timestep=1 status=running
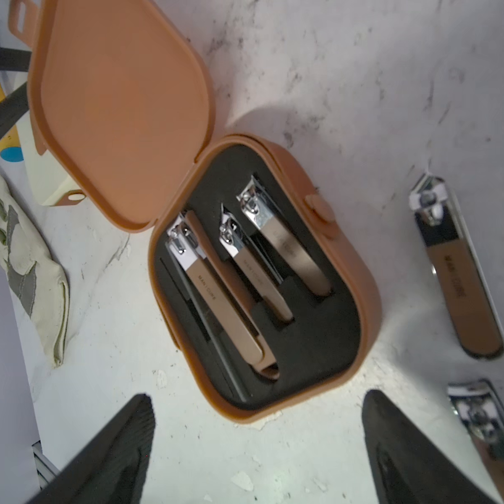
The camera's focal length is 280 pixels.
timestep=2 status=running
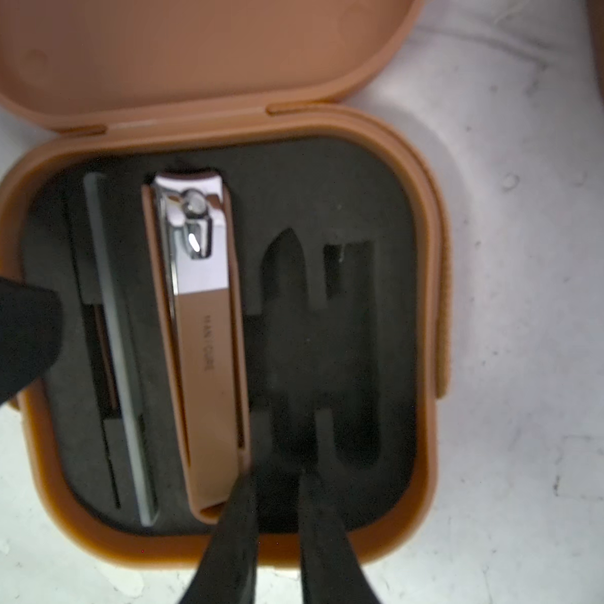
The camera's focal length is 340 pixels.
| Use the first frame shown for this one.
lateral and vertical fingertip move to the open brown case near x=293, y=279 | Right: 15 millimetres, up: 24 millimetres |
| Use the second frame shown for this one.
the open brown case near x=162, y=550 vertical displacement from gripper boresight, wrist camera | Down: 16 millimetres |
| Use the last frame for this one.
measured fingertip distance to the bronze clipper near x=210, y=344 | 45 millimetres |
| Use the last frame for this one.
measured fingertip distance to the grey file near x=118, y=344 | 57 millimetres |
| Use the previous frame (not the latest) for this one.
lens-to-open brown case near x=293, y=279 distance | 118 millimetres |
